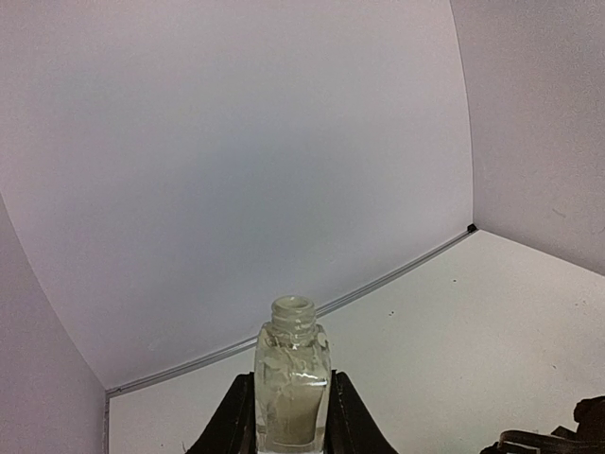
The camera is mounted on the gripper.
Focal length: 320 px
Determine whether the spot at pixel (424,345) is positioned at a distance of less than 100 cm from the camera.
Yes
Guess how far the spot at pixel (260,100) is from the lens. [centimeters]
Looks like 57.8 cm.
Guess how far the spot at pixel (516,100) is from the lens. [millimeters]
Looks like 666 mm.
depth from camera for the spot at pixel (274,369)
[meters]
It's 0.082 m away.
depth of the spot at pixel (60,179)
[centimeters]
I'd estimate 46.1 cm.
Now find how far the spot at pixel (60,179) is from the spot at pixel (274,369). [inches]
Estimated: 22.3 in.
